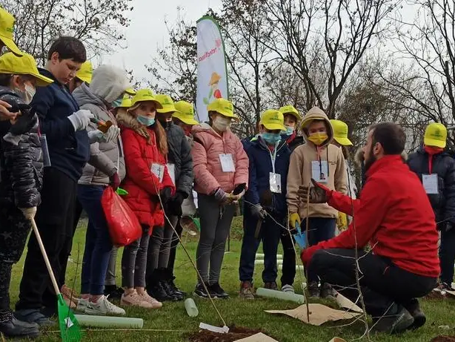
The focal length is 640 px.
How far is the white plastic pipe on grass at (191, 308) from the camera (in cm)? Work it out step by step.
Edge pixels: (187, 298), (194, 317)
True size ~ 16.3 cm
Size in pixels = sqrt((194 - 187)**2 + (317 - 298)**2) = 20 px
Depth = focal length * true size / size in pixels = 640 * 16.3 / 20 = 521.6 cm
